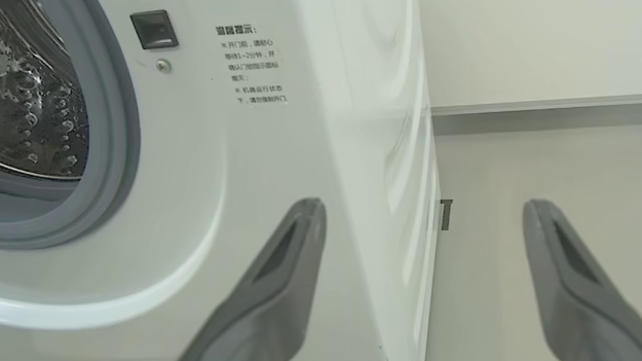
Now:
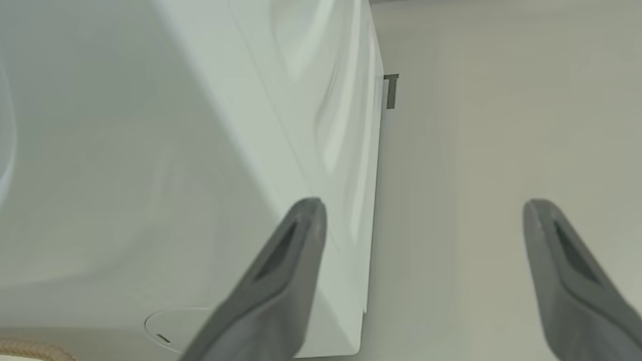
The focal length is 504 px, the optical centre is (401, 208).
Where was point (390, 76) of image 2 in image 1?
[446, 201]
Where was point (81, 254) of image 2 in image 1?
hidden
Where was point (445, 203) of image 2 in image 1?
[492, 318]
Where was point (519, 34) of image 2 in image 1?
[560, 172]
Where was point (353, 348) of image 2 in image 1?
out of view
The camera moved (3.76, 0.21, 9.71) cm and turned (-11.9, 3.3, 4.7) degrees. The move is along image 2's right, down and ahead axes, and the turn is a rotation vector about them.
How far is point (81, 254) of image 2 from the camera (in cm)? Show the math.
Match in image 1: hidden, so can't triangulate
Estimated depth ≈ 33.2 cm
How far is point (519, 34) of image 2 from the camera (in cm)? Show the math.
Match in image 1: (560, 172)
Lens distortion: small
With the camera's turn undone = (560, 172) rotated by (11.9, -3.3, -4.7) degrees = (526, 53)
Shift in y = 53 - 34 = 19 px
Pixels from centre = 53 - 208 = -155 px
Depth = (focal length × move down - pixels from centre × move ahead) / shift = (504 × 0.21 - (-155) × 9.71) / 19 = (105.84 - (-1505.05)) / 19 = 1610.89 / 19 = 84.8 cm
